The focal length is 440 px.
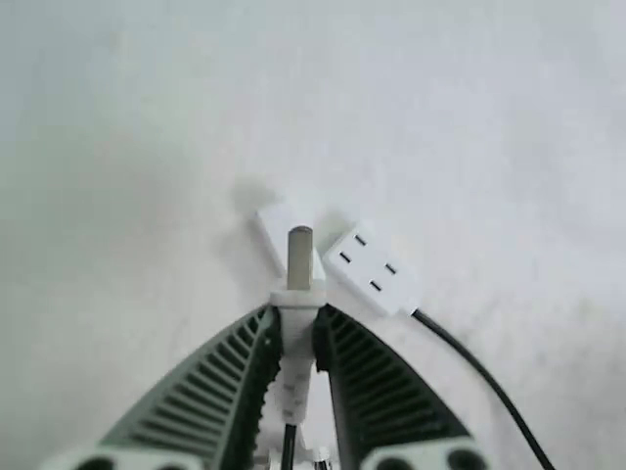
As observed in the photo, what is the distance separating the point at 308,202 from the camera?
24.5 centimetres

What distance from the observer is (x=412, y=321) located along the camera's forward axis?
0.795 feet

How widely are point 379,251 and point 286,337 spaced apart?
0.12 meters

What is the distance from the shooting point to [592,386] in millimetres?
240

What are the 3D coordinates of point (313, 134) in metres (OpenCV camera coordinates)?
(0.006, -0.053, 0.248)

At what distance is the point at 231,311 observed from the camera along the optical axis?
0.24 meters

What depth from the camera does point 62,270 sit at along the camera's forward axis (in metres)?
0.23

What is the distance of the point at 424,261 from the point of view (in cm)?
24.3

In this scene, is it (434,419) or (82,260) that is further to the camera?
(82,260)

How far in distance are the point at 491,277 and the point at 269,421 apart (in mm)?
142

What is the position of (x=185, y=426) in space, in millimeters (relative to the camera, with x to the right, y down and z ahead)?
(-22, 37, 84)

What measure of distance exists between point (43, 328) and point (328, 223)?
158 mm

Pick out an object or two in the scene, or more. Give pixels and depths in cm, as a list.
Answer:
- white two-prong plug [298, 284]: 13.2 cm
- white outlet socket [367, 269]: 23.5 cm

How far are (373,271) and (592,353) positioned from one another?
128mm

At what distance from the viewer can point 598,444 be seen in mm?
239

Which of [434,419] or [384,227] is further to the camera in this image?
[384,227]

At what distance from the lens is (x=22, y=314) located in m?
0.23
